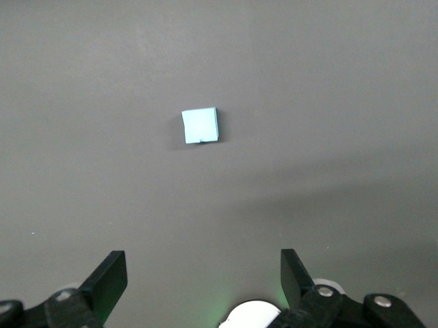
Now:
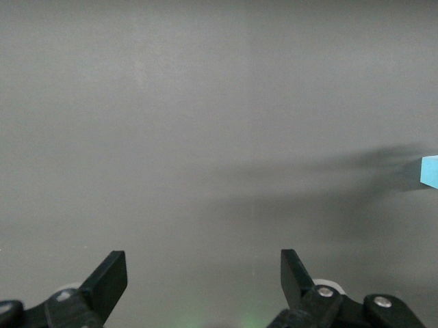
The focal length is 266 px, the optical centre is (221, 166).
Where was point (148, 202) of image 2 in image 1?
[165, 170]
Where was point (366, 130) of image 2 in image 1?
[382, 67]
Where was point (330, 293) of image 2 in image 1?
on the gripper
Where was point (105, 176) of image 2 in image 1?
[119, 149]
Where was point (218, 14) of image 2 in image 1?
out of view
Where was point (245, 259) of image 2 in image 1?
[269, 219]
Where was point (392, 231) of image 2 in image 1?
[424, 174]
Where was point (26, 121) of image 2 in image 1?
[38, 104]
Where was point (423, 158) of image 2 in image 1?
out of view
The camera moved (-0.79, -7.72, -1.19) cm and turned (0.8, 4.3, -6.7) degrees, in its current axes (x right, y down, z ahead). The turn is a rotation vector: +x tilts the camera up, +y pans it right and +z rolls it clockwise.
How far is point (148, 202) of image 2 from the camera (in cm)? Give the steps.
In image 1: (165, 170)
Lens distortion: small
Corrected for the turn = (165, 170) rotated by (-0.8, -4.3, 6.7) degrees = (144, 166)
Parallax in y = 166 - 202 = -36 px
Pixels from centre = 166 - 166 = 0 px
Depth = (focal length * move down - pixels from centre * move ahead) / parallax = (266 * (-7.72) - 0 * (-1.19)) / (-36) = (-2053.52 - 0) / (-36) = -2053.52 / (-36) = 57.0 cm
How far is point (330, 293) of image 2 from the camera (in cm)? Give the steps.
In image 1: it moves with the camera, so can't triangulate
Depth ≈ 10.2 cm
